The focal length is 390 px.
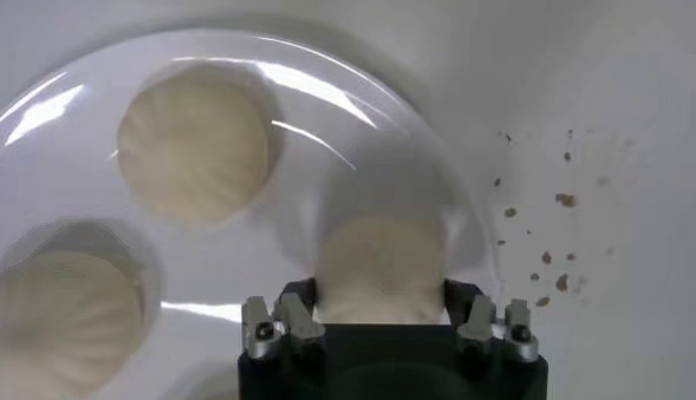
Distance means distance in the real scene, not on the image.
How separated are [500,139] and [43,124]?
0.276 metres

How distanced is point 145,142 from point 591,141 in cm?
28.7

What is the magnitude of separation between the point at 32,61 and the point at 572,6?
35.3 cm

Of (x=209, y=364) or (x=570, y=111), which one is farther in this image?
(x=570, y=111)

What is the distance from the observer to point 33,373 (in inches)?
7.33

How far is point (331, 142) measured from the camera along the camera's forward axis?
0.798 feet

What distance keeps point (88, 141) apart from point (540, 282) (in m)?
0.302

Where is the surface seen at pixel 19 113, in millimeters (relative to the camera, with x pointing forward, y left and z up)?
(215, 176, 46)

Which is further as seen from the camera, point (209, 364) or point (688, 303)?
point (688, 303)

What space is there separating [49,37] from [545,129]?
32.4 cm

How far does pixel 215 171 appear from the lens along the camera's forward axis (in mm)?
218

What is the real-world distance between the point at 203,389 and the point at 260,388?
5.39 inches

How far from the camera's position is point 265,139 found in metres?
0.231

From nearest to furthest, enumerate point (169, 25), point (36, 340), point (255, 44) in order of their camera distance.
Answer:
point (36, 340) < point (255, 44) < point (169, 25)

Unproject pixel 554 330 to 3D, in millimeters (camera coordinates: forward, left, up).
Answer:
(270, -146, -93)

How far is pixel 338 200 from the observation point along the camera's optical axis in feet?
0.810

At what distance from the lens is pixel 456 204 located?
0.799ft

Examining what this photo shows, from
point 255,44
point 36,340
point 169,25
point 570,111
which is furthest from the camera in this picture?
point 570,111

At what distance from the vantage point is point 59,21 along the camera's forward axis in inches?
9.54

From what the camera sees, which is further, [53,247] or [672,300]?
[672,300]

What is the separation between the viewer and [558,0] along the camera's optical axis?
266mm

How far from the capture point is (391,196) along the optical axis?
0.247 metres

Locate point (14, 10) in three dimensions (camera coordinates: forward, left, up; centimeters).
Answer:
(24.1, 20.0, 11.4)
